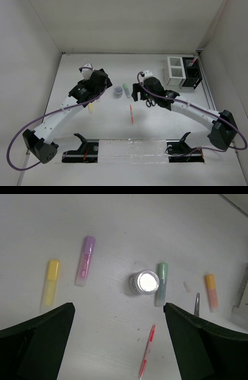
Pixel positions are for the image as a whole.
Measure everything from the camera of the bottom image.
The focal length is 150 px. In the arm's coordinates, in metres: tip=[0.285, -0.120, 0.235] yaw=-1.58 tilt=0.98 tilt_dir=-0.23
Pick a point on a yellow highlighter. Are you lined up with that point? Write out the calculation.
Yellow highlighter: pixel (50, 285)
Going straight down, the gripper lands at: (94, 301)
Offset right in the image ~ -0.093 m
Offset up in the image ~ 0.036 m
Image right, in the arm's axes = (cos(yaw), sin(yaw)) = (cos(-1.58), sin(-1.58)) = (-0.009, -1.000)
Image up, in the arm's axes = (-sin(yaw), cos(yaw)) = (1.000, -0.009)
Move = offset right * image right + offset up * image up = -0.093 * (-0.009, -1.000) + 0.036 * (1.000, -0.009) = (0.037, 0.093) m
Target = tip + move = (0.285, -0.120) + (0.037, 0.093) = (0.322, -0.027) m
Length of the move = sqrt(0.037**2 + 0.093**2) = 0.100 m
Lined up (within 0.02 m)? 0.100 >= 0.02, so no
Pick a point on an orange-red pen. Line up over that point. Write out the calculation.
Orange-red pen: pixel (147, 350)
Going straight down, the gripper lands at: (94, 301)
Offset right in the image ~ 0.139 m
Offset up in the image ~ -0.132 m
Image right, in the arm's axes = (cos(yaw), sin(yaw)) = (cos(-1.58), sin(-1.58)) = (-0.009, -1.000)
Image up, in the arm's axes = (-sin(yaw), cos(yaw)) = (1.000, -0.009)
Move = offset right * image right + offset up * image up = 0.139 * (-0.009, -1.000) + (-0.132) * (1.000, -0.009) = (-0.133, -0.138) m
Target = tip + move = (0.285, -0.120) + (-0.133, -0.138) = (0.152, -0.258) m
Length of the move = sqrt((-0.133)**2 + (-0.138)**2) = 0.192 m
Lined up before the move (within 0.02 m)? 0.192 >= 0.02, so no
